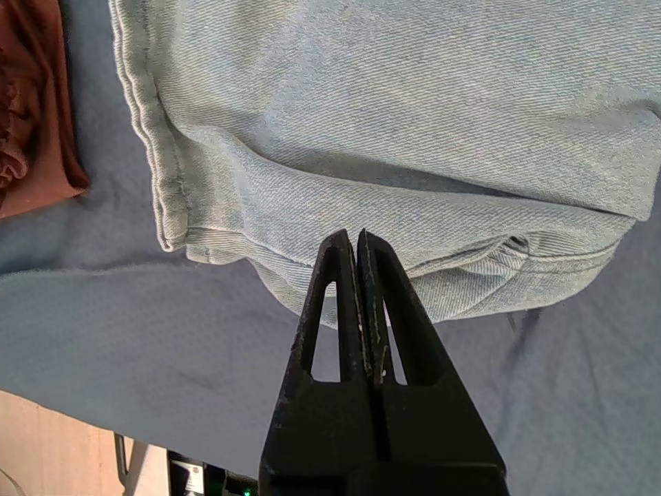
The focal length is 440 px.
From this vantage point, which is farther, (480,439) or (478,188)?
(478,188)

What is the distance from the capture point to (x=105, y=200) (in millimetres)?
329

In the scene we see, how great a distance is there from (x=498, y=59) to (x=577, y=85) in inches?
1.37

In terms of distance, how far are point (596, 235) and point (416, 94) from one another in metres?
0.10

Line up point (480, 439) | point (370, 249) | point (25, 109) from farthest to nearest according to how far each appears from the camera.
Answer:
1. point (25, 109)
2. point (370, 249)
3. point (480, 439)

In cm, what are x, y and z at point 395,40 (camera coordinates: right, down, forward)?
(2.8, -9.1, 19.7)

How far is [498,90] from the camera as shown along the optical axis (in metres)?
0.19

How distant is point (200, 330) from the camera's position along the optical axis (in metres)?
0.34

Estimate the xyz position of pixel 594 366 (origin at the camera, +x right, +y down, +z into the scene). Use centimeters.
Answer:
(15.5, 7.0, 26.5)

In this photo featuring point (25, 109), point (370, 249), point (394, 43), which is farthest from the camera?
point (25, 109)

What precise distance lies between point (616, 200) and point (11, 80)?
34.4cm

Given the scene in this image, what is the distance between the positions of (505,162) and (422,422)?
0.15m

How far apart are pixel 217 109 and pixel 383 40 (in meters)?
0.09

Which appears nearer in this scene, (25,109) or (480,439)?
(480,439)

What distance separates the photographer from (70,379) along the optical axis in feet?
1.27

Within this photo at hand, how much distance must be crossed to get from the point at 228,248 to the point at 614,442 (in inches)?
10.32

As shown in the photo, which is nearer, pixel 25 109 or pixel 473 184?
pixel 473 184

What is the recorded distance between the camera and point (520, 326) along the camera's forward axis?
0.886 feet

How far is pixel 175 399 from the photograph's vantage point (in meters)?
0.36

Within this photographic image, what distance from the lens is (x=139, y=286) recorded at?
0.34 meters

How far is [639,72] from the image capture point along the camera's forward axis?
18.7 centimetres

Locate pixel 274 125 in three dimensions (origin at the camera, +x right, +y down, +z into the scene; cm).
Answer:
(-2.8, -6.1, 21.9)

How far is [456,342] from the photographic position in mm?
285
